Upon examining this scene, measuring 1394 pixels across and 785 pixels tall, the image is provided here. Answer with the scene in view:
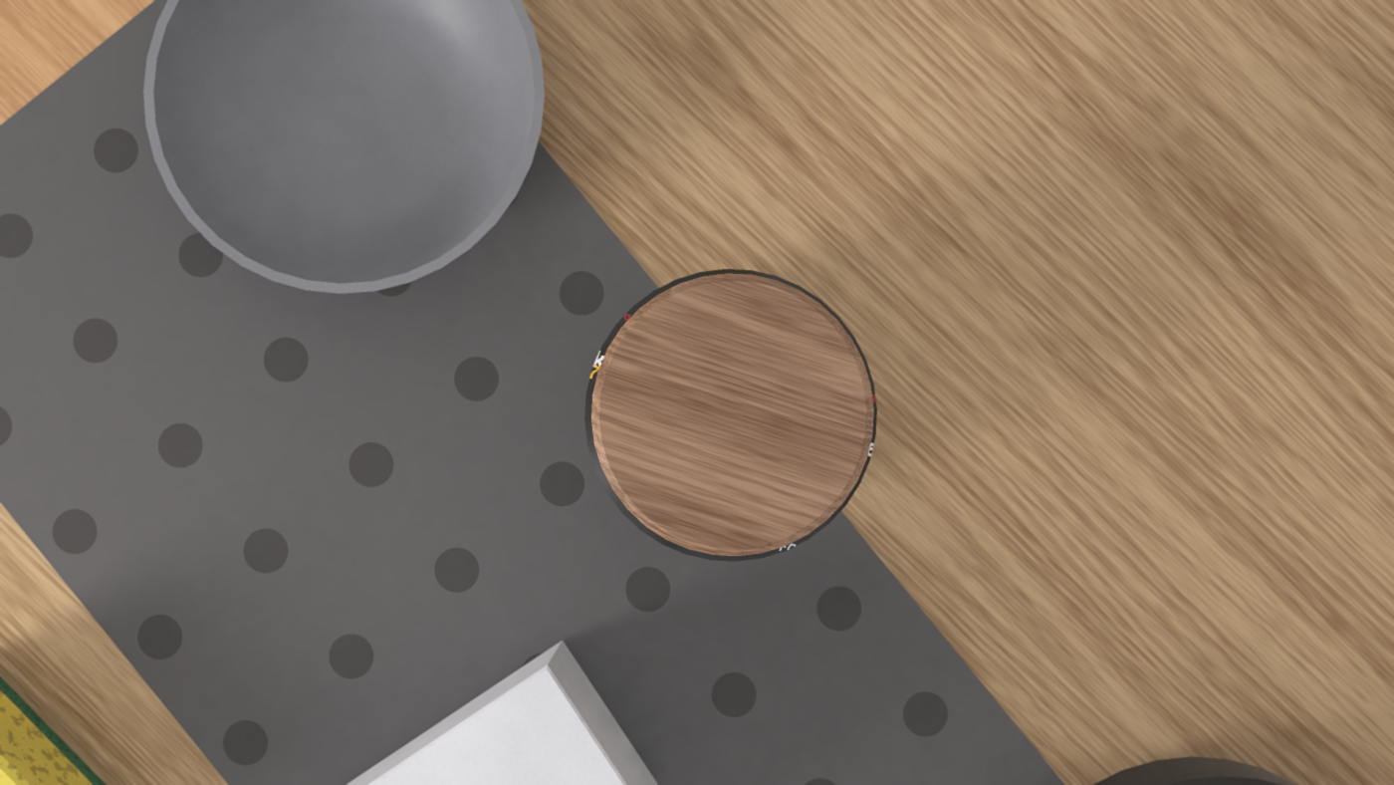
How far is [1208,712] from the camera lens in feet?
1.610

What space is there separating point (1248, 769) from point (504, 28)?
324 mm

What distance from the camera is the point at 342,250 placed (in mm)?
479

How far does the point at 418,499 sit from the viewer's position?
49.1 centimetres

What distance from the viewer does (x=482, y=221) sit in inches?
18.13

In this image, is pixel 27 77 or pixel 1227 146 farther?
pixel 27 77

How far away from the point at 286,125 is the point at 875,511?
0.739 ft

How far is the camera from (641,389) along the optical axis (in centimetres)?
36.2

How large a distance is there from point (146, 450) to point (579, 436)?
0.455 ft

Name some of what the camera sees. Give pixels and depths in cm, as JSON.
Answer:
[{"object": "bowl", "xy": [344, 130], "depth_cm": 48.9}]

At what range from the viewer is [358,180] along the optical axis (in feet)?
1.604

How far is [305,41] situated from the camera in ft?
1.607

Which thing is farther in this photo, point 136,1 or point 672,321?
point 136,1

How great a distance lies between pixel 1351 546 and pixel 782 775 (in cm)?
19.7

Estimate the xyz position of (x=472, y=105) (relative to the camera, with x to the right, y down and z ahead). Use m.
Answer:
(-0.071, -0.091, 0.488)

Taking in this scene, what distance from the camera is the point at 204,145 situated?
475 millimetres

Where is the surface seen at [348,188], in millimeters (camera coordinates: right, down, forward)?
(-111, -65, 489)

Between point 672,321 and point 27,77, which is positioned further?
point 27,77
